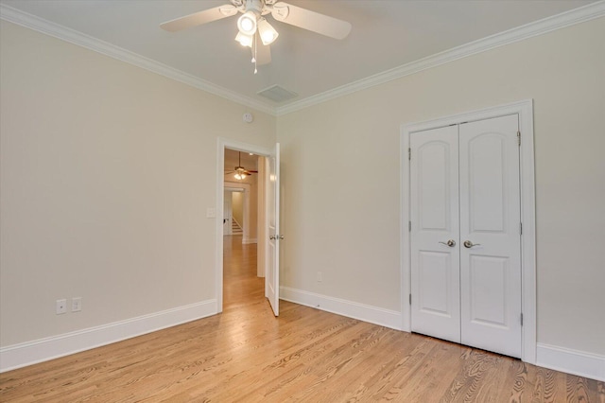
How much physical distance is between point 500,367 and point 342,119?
2954 mm

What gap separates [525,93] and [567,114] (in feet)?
1.20

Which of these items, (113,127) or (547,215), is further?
(113,127)

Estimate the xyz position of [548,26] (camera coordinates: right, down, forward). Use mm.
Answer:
(2025, -1442, 2457)

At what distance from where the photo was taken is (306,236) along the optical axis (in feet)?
13.6

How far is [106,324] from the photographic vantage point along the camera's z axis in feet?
9.27

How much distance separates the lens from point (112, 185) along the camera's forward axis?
2.90 metres

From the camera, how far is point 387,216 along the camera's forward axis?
10.9 ft

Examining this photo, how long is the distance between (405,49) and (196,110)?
240 cm

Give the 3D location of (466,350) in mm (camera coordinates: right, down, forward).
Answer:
(1490, 1353, 2715)

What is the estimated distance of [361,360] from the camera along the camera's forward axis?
99.8 inches

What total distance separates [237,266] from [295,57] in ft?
16.4

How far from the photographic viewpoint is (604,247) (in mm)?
2230

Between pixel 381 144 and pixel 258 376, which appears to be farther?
pixel 381 144

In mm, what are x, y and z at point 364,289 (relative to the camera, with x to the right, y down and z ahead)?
(726, 1036, 3502)

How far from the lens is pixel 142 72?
10.3 ft

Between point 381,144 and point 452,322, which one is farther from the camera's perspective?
point 381,144

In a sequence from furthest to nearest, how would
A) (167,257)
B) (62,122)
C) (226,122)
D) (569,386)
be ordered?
(226,122) > (167,257) > (62,122) > (569,386)

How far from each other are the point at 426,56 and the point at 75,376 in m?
4.14

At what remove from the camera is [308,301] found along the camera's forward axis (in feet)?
13.3

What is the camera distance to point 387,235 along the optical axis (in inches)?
131

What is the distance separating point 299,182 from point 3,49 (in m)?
3.13

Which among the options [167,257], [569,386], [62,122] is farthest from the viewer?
[167,257]
